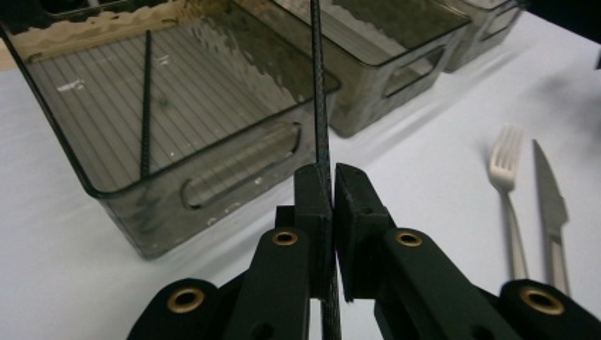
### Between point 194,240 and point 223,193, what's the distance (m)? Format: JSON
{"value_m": 0.041}

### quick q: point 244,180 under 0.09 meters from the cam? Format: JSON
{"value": false}

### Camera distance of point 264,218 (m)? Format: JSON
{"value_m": 0.221}

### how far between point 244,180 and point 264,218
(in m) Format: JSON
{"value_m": 0.036}

